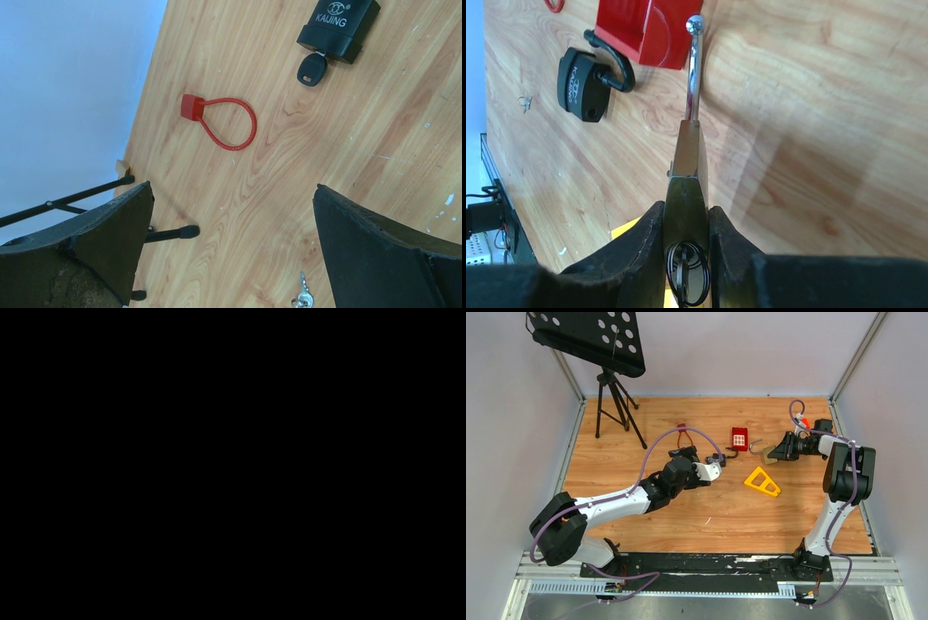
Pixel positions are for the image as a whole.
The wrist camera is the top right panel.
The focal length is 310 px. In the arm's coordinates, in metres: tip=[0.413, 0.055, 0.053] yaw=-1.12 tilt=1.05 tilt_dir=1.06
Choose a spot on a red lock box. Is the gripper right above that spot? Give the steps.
Red lock box: pixel (647, 29)
Spot straight below the gripper: (739, 199)
Error right in the picture ≈ -0.037 m
Error up in the picture ≈ 0.095 m
Picture right, in the arm's axes = (cos(yaw), sin(yaw)) = (cos(-1.12), sin(-1.12)) = (0.436, -0.900)
Picture up, in the arm's axes = (-sin(yaw), cos(yaw)) = (0.900, 0.436)
Move = error right × picture right + error up × picture up = -0.037 × (0.436, -0.900) + 0.095 × (0.900, 0.436) = (0.069, 0.075) m
Goal = tip + move = (0.413, 0.055) + (0.069, 0.075) = (0.482, 0.130) m
Distance to move = √(0.069² + 0.075²) = 0.102 m
Lined up (within 0.02 m)? 0.102 ≥ 0.02, so no
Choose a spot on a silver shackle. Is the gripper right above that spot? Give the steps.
Silver shackle: pixel (694, 65)
Spot straight below the gripper: (739, 199)
Error right in the picture ≈ -0.024 m
Error up in the picture ≈ 0.076 m
Picture right, in the arm's axes = (cos(yaw), sin(yaw)) = (cos(-1.12), sin(-1.12)) = (0.436, -0.900)
Picture up, in the arm's axes = (-sin(yaw), cos(yaw)) = (0.900, 0.436)
Move = error right × picture right + error up × picture up = -0.024 × (0.436, -0.900) + 0.076 × (0.900, 0.436) = (0.058, 0.055) m
Goal = tip + move = (0.413, 0.055) + (0.058, 0.055) = (0.471, 0.110) m
Distance to move = √(0.058² + 0.055²) = 0.080 m
Lined up (within 0.02 m)? 0.080 ≥ 0.02, so no
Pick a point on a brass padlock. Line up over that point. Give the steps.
Brass padlock: pixel (687, 181)
Spot straight below the gripper: (739, 199)
Error right in the picture ≈ 0.025 m (as if seen from straight overhead; perspective puts the point's pixel left of the landing spot)
Error up in the picture ≈ 0.018 m
Picture right, in the arm's axes = (cos(yaw), sin(yaw)) = (cos(-1.12), sin(-1.12)) = (0.436, -0.900)
Picture up, in the arm's axes = (-sin(yaw), cos(yaw)) = (0.900, 0.436)
Move = error right × picture right + error up × picture up = 0.025 × (0.436, -0.900) + 0.018 × (0.900, 0.436) = (0.027, -0.015) m
Goal = tip + move = (0.413, 0.055) + (0.027, -0.015) = (0.440, 0.040) m
Distance to move = √(0.027² + (-0.015)²) = 0.031 m
Lined up before moving (within 0.02 m)? 0.031 ≥ 0.02, so no
